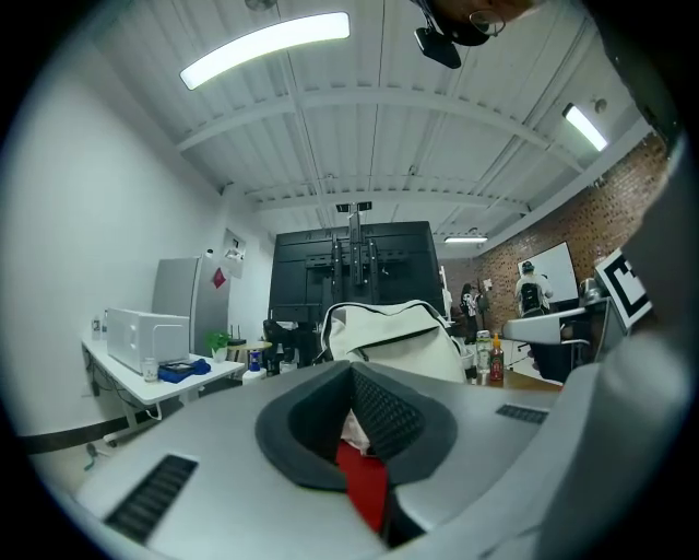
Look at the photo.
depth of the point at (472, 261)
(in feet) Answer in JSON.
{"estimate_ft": 14.9}
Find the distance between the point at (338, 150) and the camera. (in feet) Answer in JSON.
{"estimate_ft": 5.9}
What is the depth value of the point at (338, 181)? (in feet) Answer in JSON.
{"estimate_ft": 7.7}
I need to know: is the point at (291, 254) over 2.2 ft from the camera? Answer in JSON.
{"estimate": true}
